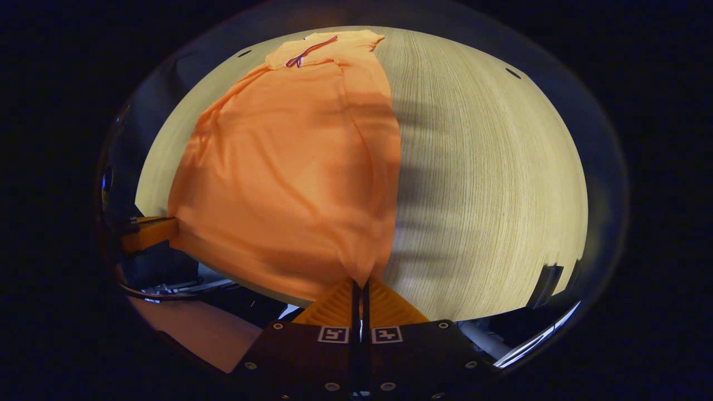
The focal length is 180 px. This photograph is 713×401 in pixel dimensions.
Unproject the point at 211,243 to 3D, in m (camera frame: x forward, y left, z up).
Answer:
(0.150, 0.168, -0.050)

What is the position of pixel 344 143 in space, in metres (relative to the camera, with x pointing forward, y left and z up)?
(0.157, 0.012, 0.065)

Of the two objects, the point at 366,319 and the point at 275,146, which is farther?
the point at 275,146

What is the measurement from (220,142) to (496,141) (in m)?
0.35

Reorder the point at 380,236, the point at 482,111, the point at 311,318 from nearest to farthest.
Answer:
the point at 311,318 < the point at 380,236 < the point at 482,111

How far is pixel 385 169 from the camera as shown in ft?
0.49

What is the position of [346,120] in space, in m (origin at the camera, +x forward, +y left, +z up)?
(0.160, 0.011, 0.096)

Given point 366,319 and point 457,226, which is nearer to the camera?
point 366,319

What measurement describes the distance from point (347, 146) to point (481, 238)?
0.16 m

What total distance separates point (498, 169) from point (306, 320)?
9.08 inches

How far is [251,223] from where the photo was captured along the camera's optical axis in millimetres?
152

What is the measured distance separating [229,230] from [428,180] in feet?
0.69

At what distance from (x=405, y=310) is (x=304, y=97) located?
0.812 ft

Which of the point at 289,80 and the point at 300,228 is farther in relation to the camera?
the point at 289,80

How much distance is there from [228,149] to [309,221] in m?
0.15

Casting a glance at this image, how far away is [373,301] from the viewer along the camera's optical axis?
102 mm

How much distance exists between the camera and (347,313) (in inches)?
3.48

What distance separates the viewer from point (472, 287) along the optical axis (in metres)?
0.13

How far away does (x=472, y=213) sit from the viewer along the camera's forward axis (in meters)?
0.14

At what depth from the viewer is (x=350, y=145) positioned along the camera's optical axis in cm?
15.6

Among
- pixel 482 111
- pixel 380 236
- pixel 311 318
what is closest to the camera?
pixel 311 318

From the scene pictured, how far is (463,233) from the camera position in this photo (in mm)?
143

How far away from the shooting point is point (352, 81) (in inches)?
6.53
